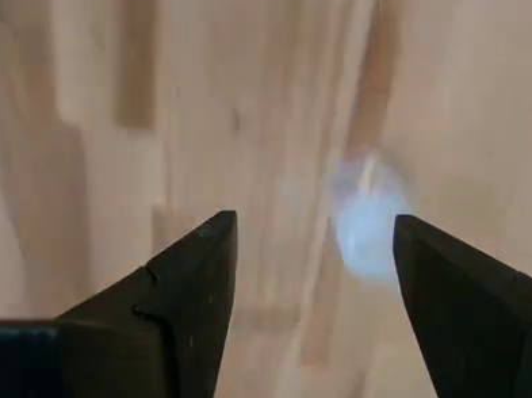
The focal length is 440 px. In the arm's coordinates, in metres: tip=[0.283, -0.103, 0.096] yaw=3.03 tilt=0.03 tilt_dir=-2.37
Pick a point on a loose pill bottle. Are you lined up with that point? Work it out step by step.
Loose pill bottle: at (367, 224)
Going straight down, the gripper lands at: (301, 134)
Error right in the image: about 0.034 m
Error up in the image: about -0.048 m
Image right, in the arm's axes = (cos(yaw), sin(yaw)) = (cos(3.03), sin(3.03)) = (-0.994, 0.111)
Image up, in the arm's axes = (-sin(yaw), cos(yaw)) = (-0.111, -0.994)
Move = error right * image right + error up * image up = 0.034 * (-0.994, 0.111) + (-0.048) * (-0.111, -0.994) = (-0.028, 0.051) m
Target = tip + move = (0.283, -0.103) + (-0.028, 0.051) = (0.255, -0.052) m
Distance to move = sqrt((-0.028)^2 + 0.051^2) = 0.058 m
Lined up (within 0.02 m)? 0.058 >= 0.02, so no
